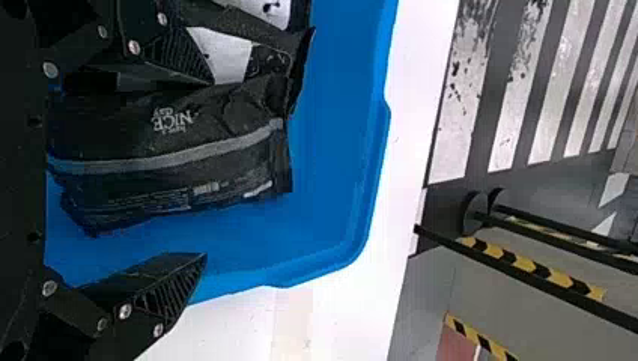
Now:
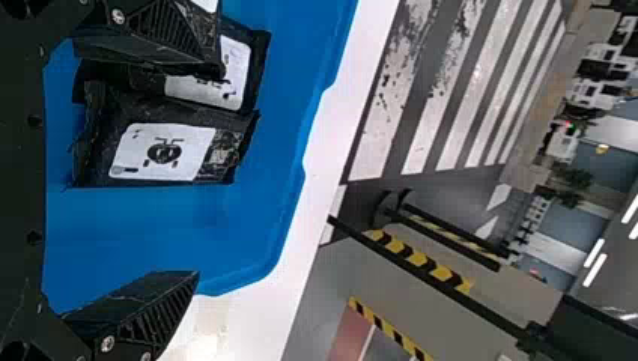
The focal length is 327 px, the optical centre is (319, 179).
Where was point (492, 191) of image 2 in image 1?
[604, 183]
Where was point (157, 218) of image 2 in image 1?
hidden
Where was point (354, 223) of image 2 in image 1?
[441, 231]
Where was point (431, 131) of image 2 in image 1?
[516, 120]
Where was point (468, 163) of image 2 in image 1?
[568, 152]
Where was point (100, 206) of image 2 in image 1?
hidden
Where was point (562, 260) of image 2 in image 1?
out of view
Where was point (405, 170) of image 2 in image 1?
[492, 167]
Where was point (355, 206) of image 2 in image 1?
[440, 212]
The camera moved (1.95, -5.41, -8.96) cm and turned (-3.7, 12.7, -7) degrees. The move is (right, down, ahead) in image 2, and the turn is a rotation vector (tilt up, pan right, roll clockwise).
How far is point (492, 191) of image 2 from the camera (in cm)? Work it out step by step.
Same point in image 1: (604, 183)
Lens distortion: small
With the camera's turn undone = (604, 183) rotated by (3.7, -12.7, 7) degrees = (494, 188)
Disparity in y = 188 - 191 = -3 px, too small to triangulate
Depth by eye ≈ 591.3 cm
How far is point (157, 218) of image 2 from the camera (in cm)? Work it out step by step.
Same point in image 1: hidden, so can't triangulate
Depth by eye ≈ 30.2 cm
